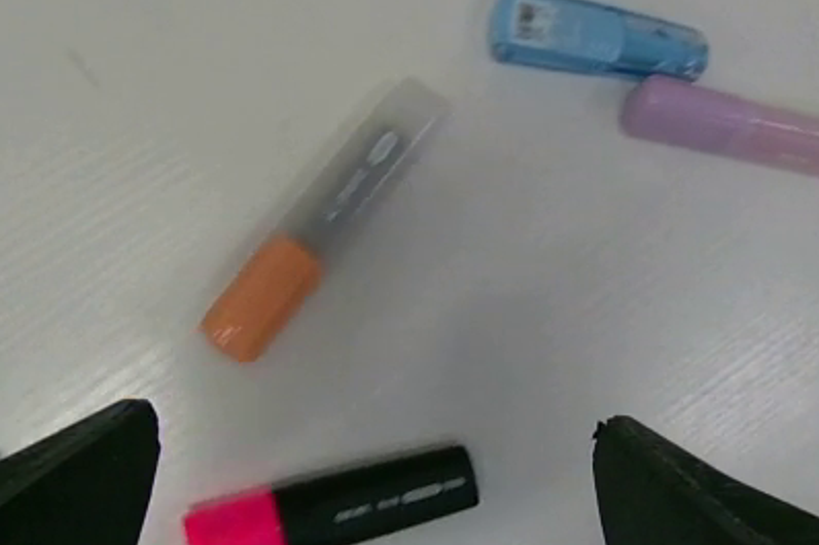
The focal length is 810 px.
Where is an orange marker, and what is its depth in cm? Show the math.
Pixel: (276, 278)
Opposite edges: (220, 350), (430, 91)
Size in the image = sqrt((430 - 220)^2 + (350 - 91)^2) = 333 px
Actual size: about 12.1 cm
Depth = focal length * actual size / size in the image = 810 * 12.1 / 333 = 29.4 cm
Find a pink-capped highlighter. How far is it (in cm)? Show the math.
Pixel: (665, 112)
Opposite edges: (766, 163), (777, 108)
Size in the image = sqrt((777 - 766)^2 + (163 - 108)^2) = 56 px
Actual size: about 2.0 cm
Depth = focal length * actual size / size in the image = 810 * 2.0 / 56 = 28.9 cm
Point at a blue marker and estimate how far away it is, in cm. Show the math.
Pixel: (542, 29)
Opposite edges: (592, 73), (606, 4)
Size in the image = sqrt((606 - 592)^2 + (73 - 4)^2) = 70 px
Actual size: about 2.5 cm
Depth = focal length * actual size / size in the image = 810 * 2.5 / 70 = 28.9 cm
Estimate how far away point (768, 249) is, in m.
0.322
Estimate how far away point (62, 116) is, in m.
0.278
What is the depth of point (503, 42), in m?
0.290
